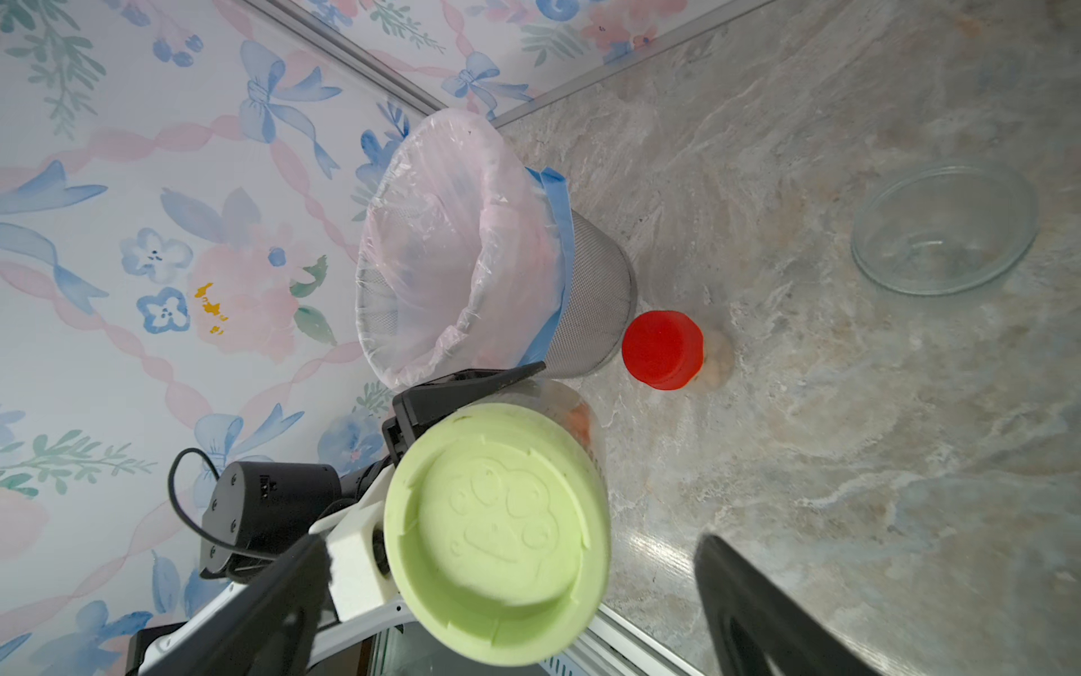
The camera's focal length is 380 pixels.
Q1. A sideways reach starts at the matt green plastic lid seen at column 497, row 529 and ends at the red lid seen at column 662, row 339. Which image direction is that, right or left?
A1. right

Q2. In a depth image where larger numbers mean farther from the camera, which would have the larger value, the matt green plastic lid seen at column 497, row 529 or the red lid seen at column 662, row 339?
A2. the red lid

